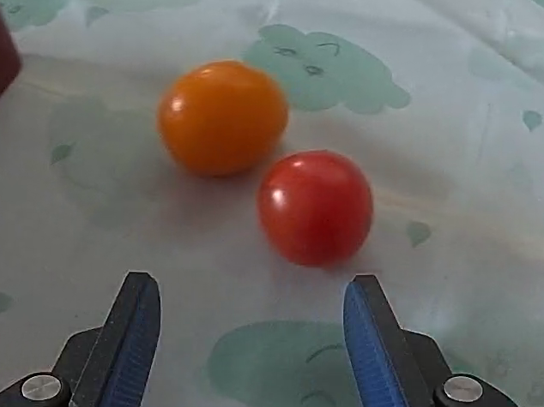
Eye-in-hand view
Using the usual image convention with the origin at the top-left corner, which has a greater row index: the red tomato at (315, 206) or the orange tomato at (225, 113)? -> the red tomato
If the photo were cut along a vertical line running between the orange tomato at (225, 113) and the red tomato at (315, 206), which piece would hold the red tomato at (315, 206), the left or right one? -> right
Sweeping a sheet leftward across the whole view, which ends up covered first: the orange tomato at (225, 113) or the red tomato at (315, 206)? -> the red tomato
